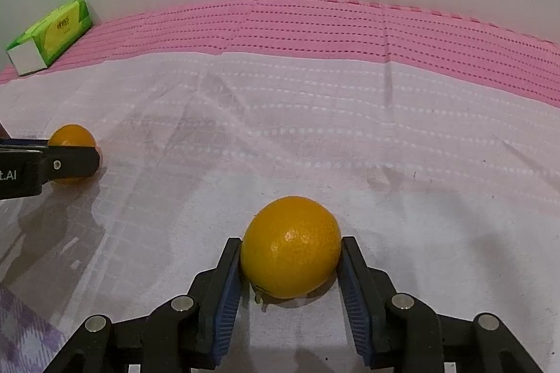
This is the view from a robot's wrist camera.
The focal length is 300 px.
The orange at x=290, y=251 width? Write numbers in words.
Three centimetres
Find the depth of the orange at x=290, y=251. Write numbers in words.
Ten centimetres
